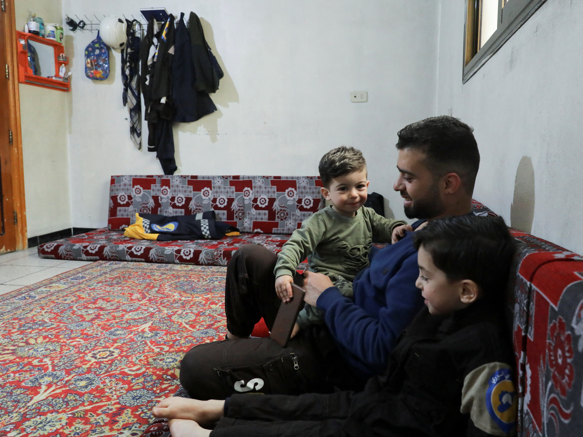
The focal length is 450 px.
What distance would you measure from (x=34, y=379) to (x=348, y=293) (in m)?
1.24

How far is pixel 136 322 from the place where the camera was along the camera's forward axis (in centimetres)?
228

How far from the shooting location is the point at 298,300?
49.4 inches

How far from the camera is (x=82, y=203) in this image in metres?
4.57

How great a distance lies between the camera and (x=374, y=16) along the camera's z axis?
3.84 m

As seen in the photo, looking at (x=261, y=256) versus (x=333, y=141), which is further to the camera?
(x=333, y=141)

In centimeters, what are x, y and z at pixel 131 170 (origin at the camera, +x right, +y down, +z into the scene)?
(-156, -47, 439)

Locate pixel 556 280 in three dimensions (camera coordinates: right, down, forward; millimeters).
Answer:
(345, 81, 586)

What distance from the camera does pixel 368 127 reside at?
3.96 m

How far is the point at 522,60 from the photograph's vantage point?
4.25ft

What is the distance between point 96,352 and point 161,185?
2.42 meters

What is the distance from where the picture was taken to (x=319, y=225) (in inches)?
60.9

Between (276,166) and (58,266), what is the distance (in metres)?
1.99

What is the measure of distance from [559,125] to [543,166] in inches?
5.0

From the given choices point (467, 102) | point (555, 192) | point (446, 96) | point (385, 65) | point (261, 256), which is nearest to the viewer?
point (555, 192)

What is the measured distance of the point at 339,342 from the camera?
1154 mm

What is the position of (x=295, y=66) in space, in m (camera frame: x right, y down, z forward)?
(0.03, -1.36, 4.01)

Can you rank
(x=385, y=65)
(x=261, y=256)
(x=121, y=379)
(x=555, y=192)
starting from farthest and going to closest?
(x=385, y=65)
(x=121, y=379)
(x=261, y=256)
(x=555, y=192)

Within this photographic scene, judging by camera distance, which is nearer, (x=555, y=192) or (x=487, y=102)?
(x=555, y=192)

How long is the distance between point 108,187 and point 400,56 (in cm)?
302

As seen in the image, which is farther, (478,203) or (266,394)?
(478,203)

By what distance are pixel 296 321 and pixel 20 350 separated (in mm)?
1388

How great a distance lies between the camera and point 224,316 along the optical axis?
7.66 feet
